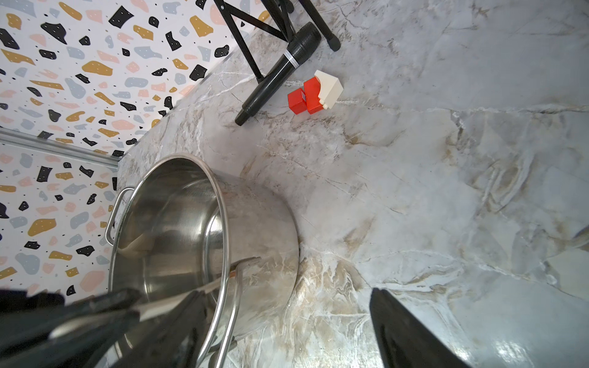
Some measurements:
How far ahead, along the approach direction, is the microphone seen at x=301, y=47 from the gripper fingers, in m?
0.383 m in the pointing direction.
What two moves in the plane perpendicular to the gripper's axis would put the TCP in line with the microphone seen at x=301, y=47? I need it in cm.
Move the gripper 1.8 cm to the right and 12.6 cm up.
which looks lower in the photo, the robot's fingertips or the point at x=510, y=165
In the photo, the robot's fingertips appear lower than the point at x=510, y=165.
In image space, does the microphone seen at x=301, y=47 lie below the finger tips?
No.
